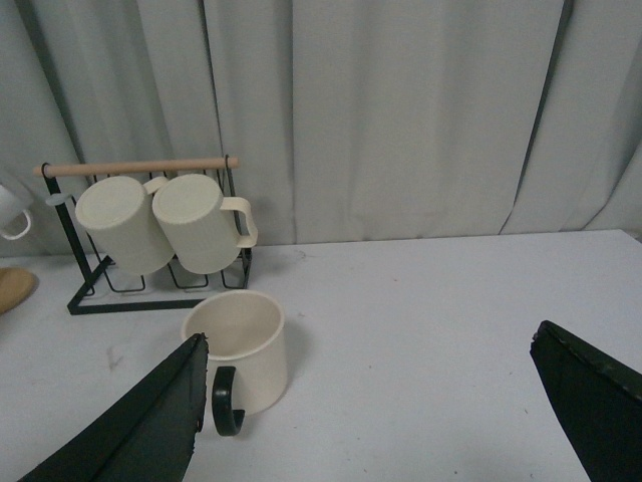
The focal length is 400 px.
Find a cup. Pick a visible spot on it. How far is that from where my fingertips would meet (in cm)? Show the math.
Where the fingertips would meet: pixel (352, 335), depth: about 10.0 cm
Cup: pixel (242, 321), depth: about 42.0 cm
Ahead = object depth - fingertip depth = 42.0 - 10.0 = 32.0 cm
Right of the fingertips: about -9.1 cm
Down from the fingertips: about 5.7 cm
Straight-line distance = sqrt(ahead^2 + right^2 + down^2) = sqrt(32.0^2 + (-9.1)^2 + 5.7^2) = 33.8 cm
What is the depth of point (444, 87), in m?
0.511
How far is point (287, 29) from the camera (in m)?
0.468
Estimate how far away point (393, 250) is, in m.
0.630
